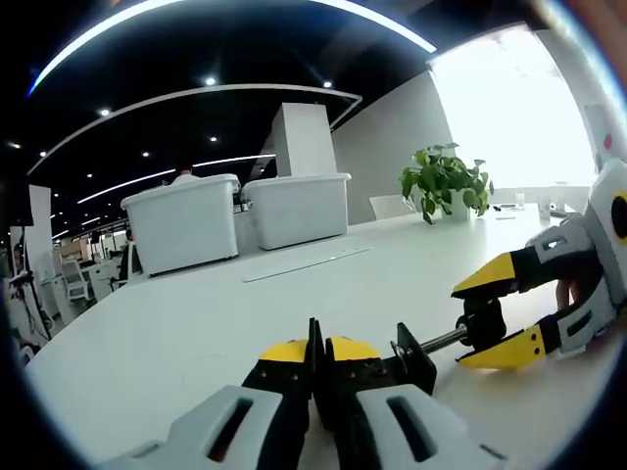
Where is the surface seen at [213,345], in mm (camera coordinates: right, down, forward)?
(-107, 107, 167)

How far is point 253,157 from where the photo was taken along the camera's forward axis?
4789 millimetres

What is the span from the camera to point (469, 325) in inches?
3.65

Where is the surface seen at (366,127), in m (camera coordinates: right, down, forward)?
(0.815, -1.935, 3.225)

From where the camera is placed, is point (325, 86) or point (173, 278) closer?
point (173, 278)

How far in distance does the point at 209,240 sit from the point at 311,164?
250.4cm

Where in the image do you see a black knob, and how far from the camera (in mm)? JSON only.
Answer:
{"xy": [483, 323], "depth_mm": 86}

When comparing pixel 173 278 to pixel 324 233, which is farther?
pixel 324 233

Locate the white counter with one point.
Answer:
[147,343]

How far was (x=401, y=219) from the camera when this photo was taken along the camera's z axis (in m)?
1.025

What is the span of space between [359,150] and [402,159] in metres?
1.109

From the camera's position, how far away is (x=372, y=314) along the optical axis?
0.197 meters

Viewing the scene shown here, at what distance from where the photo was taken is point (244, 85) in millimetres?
2126

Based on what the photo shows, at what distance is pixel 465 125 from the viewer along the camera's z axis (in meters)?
1.665

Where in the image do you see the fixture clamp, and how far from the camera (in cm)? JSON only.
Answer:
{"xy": [416, 358], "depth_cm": 7.6}

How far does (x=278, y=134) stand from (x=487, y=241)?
3.284 metres

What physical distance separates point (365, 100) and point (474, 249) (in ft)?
11.929

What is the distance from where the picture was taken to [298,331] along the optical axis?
188 mm

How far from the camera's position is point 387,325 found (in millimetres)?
171

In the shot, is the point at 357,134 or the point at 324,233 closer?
the point at 324,233
